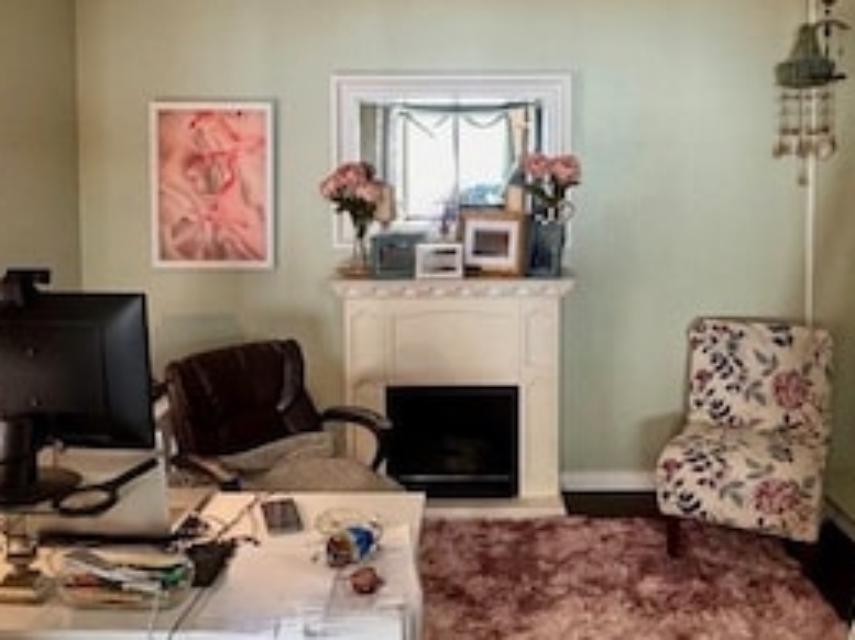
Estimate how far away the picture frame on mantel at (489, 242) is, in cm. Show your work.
Endpoints: (493, 208), (493, 277)
True span ≈ 31.0 cm
Apparent span = 277 − 208 = 69 px
Focal length ≈ 870 px
Depth = focal length × true span / apparent span = 870 × 31.0 / 69 = 390.9 cm
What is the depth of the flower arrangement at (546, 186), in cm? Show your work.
Endpoints: (512, 179), (581, 179)
True span ≈ 30.1 cm
Apparent span = 581 − 512 = 69 px
Depth = focal length × true span / apparent span = 870 × 30.1 / 69 = 379.5 cm
